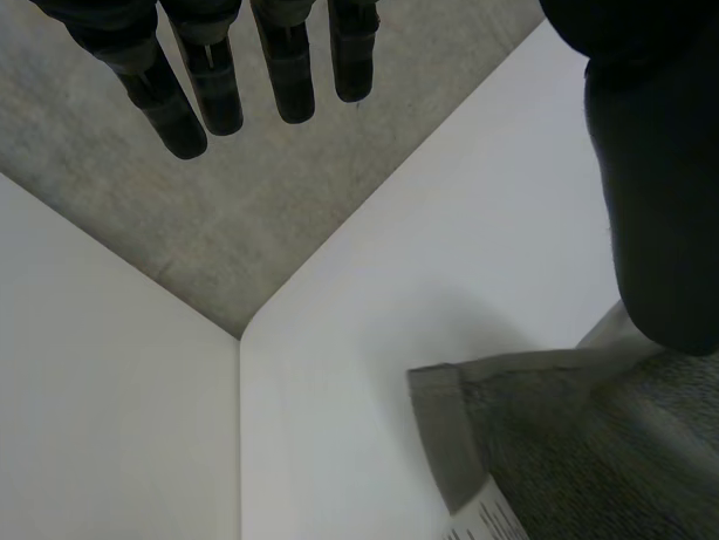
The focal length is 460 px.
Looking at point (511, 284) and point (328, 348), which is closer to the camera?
point (511, 284)

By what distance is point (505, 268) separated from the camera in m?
0.35

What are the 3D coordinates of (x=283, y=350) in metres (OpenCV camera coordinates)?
(-0.086, 0.092, 0.526)

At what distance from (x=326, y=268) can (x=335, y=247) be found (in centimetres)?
4.0

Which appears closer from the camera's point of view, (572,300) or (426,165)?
(572,300)

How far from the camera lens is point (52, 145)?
540 mm

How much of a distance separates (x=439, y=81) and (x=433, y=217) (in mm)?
249

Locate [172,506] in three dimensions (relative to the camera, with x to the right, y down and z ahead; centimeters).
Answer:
(-14.3, 18.1, 35.0)

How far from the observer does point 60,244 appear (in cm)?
50.8

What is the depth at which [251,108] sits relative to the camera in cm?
57.7

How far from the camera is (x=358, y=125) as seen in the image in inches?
24.26

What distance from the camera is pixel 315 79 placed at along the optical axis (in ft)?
1.91

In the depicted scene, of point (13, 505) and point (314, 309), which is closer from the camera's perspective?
point (13, 505)

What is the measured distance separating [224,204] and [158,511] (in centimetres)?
38.2

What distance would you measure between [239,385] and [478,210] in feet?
1.15

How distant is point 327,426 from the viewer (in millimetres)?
377

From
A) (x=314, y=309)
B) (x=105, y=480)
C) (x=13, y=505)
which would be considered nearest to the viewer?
(x=13, y=505)

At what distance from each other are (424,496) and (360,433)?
3.35 inches

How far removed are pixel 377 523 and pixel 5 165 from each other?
22.33 inches

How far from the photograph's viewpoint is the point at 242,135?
58.6 cm

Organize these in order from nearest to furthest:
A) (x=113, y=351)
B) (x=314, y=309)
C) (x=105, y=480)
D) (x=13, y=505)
(x=13, y=505)
(x=105, y=480)
(x=113, y=351)
(x=314, y=309)

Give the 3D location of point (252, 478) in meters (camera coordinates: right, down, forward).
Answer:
(-0.096, 0.187, 0.411)

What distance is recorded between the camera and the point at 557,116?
0.43 m
